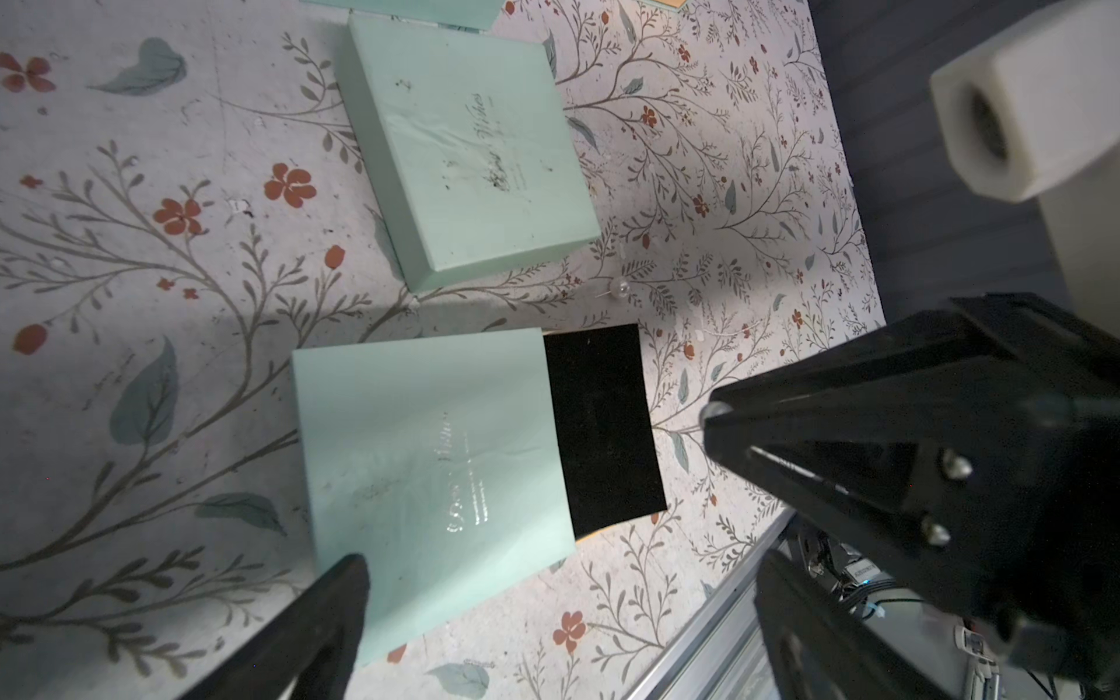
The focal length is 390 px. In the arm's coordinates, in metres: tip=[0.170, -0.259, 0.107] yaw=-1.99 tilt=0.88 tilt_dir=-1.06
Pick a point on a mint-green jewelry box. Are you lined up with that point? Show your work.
Mint-green jewelry box: at (452, 98)
Going straight down, the gripper lands at: (468, 530)
Error right in the picture ≈ -0.014 m
Error up in the picture ≈ 0.158 m
Picture right, in the arm's axes = (cos(yaw), sin(yaw)) = (cos(-1.99), sin(-1.99)) = (-0.407, -0.913)
Picture up, in the arm's axes = (-sin(yaw), cos(yaw)) = (0.913, -0.407)
Move = error right * picture right + error up * picture up = -0.014 * (-0.407, -0.913) + 0.158 * (0.913, -0.407) = (0.150, -0.052) m
Goal = tip + move = (0.170, -0.259) + (0.150, -0.052) = (0.320, -0.311) m
Length of the move = sqrt(0.150^2 + (-0.052)^2) = 0.159 m
Lined up (within 0.02 m)? 0.159 >= 0.02, so no
